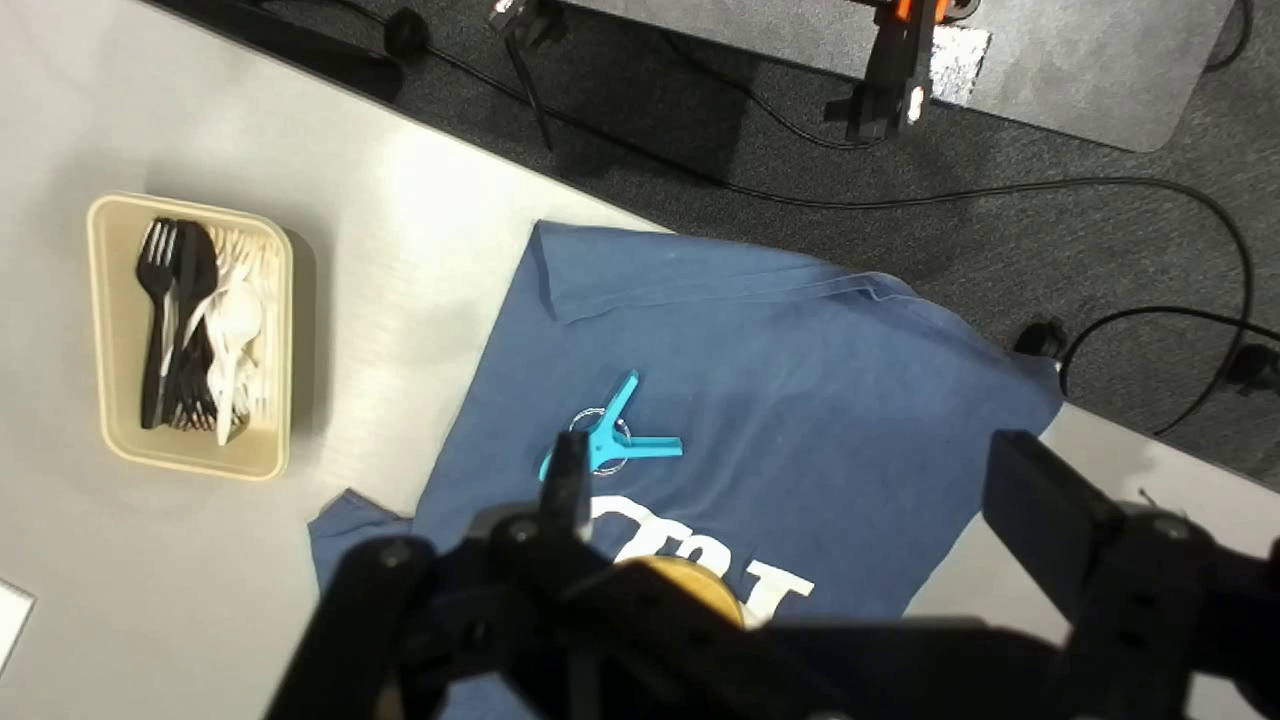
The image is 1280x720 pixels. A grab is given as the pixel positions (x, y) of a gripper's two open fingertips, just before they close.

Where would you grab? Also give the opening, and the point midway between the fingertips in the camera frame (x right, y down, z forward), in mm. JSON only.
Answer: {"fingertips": [[603, 380], [640, 465]], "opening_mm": 84, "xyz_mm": [-17, 53, 624]}

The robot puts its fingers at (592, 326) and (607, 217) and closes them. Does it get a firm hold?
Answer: Yes

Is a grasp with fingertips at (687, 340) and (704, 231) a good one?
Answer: No

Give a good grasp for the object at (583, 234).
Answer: [[612, 326], [621, 215]]

